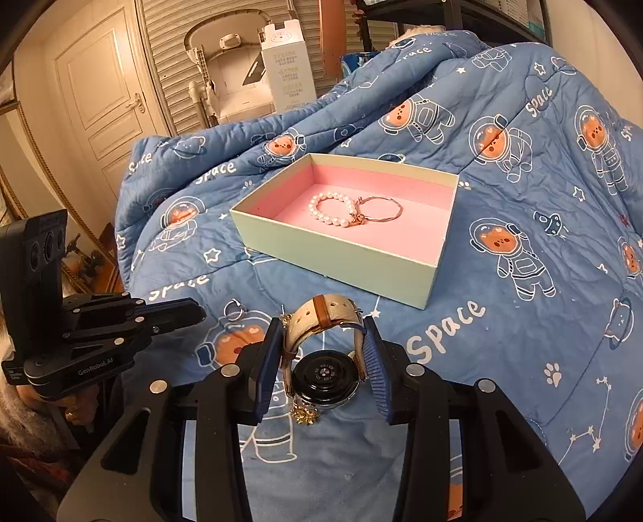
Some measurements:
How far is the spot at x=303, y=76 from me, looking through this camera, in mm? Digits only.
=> 505
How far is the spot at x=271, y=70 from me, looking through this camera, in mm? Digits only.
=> 486
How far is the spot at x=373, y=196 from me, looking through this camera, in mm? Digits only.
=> 297
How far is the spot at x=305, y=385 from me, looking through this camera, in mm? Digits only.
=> 121
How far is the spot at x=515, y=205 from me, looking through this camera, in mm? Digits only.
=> 247
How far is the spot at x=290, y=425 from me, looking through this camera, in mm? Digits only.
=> 129
